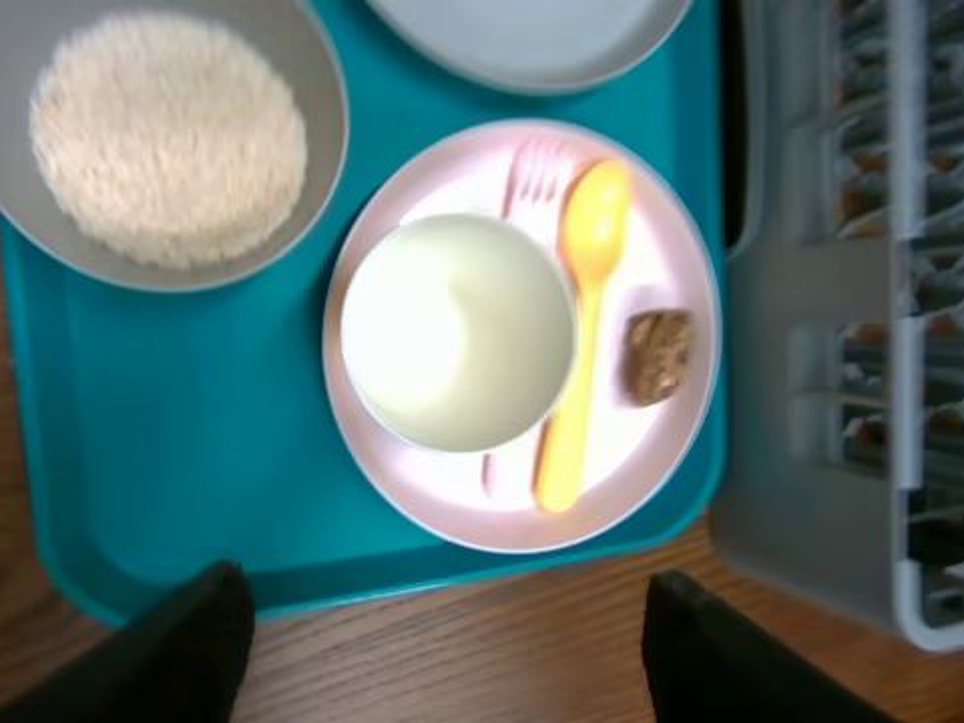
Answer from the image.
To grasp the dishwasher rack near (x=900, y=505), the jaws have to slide right.
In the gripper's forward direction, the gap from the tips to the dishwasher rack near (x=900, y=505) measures 12.9 centimeters.
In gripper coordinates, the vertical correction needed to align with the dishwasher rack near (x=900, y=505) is 8.6 centimeters down.
